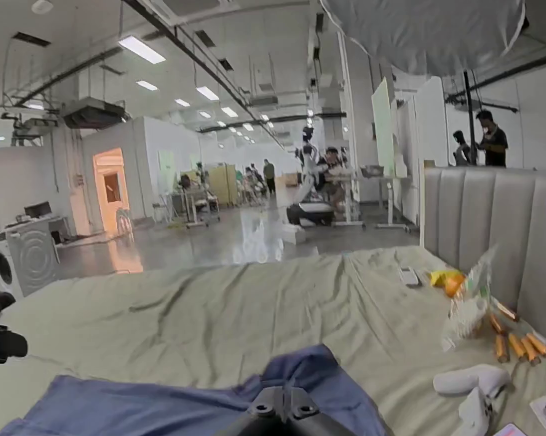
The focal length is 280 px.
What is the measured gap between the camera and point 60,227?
6348mm

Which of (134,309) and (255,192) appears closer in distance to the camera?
(134,309)

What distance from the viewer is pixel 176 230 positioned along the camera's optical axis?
18.671 feet

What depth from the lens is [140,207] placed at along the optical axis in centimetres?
707.5

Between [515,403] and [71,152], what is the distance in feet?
30.266

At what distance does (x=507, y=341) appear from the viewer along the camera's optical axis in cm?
42.0

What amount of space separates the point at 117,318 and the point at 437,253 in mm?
1176

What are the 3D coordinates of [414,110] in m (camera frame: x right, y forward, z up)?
(1.774, 3.230, 1.454)

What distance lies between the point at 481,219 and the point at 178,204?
7.100 meters

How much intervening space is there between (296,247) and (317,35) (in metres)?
5.934

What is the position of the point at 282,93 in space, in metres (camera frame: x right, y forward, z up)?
(0.234, 7.601, 3.525)

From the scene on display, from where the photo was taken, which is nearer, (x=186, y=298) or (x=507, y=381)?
(x=507, y=381)

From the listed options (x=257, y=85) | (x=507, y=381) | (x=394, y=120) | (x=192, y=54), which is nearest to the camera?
(x=507, y=381)

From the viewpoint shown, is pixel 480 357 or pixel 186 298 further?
pixel 186 298

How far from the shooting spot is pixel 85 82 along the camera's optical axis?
6294 mm

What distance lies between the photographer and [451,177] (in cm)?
85.5

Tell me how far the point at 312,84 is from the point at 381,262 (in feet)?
24.340

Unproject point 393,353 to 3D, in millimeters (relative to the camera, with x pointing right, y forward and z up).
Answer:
(241, 483, -261)

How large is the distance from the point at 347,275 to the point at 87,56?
7821 millimetres

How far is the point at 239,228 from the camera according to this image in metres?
4.946

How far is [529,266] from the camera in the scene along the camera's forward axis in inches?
18.41

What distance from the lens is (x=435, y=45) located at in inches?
37.38

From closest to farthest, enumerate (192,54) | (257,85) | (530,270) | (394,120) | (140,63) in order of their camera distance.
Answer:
1. (530,270)
2. (394,120)
3. (192,54)
4. (140,63)
5. (257,85)
